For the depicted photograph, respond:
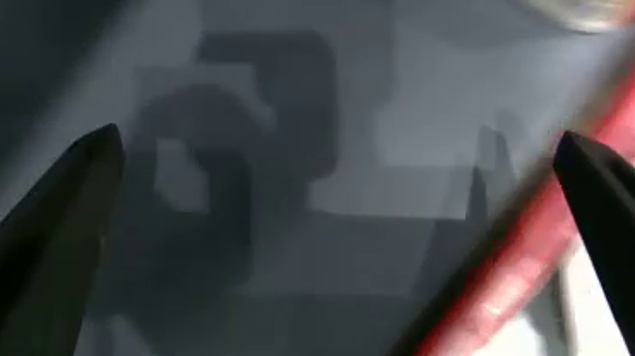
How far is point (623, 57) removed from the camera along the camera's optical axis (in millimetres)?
161

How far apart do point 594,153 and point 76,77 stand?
159 millimetres

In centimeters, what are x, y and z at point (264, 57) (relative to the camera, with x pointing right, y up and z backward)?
(-1.7, 3.8, -17.7)

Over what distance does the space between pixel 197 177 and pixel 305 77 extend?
0.152 feet

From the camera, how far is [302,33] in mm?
176

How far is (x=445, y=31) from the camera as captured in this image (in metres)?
0.17

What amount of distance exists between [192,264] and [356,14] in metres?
0.09

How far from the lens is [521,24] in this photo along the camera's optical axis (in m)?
0.17

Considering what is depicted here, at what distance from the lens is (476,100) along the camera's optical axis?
0.17 m

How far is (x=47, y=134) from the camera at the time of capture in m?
0.19

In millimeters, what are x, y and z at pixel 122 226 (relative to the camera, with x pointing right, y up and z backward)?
(-64, -16, -181)

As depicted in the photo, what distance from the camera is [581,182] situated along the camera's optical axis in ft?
0.39

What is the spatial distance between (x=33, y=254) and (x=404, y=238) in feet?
0.34

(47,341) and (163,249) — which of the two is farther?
(163,249)

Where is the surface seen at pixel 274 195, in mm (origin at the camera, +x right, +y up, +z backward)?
(-13, -6, -172)

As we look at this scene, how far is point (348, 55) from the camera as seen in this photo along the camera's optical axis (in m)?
0.17

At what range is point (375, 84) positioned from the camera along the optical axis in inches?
6.72

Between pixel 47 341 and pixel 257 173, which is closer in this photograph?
pixel 47 341

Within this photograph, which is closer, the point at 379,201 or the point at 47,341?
the point at 47,341

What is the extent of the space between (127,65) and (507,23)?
121mm

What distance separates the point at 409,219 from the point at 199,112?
7.4cm
